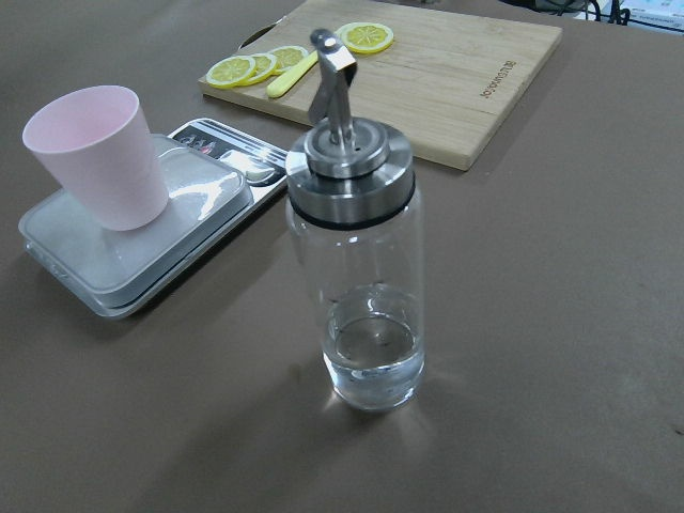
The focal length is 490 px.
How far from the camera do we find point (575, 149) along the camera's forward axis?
421mm

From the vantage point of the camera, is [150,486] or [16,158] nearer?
[150,486]

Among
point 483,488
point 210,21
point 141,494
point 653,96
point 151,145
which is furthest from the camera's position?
point 210,21

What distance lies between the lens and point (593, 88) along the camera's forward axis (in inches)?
18.64

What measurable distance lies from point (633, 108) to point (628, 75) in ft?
0.182

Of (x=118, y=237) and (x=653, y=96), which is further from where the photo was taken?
(x=653, y=96)

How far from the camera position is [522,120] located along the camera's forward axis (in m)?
0.456

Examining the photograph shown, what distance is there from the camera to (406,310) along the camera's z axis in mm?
236

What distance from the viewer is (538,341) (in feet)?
1.015

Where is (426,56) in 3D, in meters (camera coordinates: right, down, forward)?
(0.088, -0.209, 0.520)

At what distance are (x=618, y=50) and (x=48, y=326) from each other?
58.6cm

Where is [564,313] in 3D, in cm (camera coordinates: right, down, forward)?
(14.3, 3.8, 32.0)

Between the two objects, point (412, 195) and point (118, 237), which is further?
point (118, 237)

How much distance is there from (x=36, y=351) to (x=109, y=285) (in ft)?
0.262

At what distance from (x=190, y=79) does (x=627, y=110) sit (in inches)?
18.53

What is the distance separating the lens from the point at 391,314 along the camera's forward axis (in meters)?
0.229

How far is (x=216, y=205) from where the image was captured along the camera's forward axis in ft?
1.245

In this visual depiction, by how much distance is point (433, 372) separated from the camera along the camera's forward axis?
30.5 centimetres

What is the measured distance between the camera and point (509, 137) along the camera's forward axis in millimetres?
442

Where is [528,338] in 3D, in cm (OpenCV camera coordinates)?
(11.7, 5.3, 31.2)

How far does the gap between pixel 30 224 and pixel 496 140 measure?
0.397 meters

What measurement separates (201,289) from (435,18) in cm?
41.8

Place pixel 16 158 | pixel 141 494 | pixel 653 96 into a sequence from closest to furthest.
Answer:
pixel 141 494
pixel 653 96
pixel 16 158
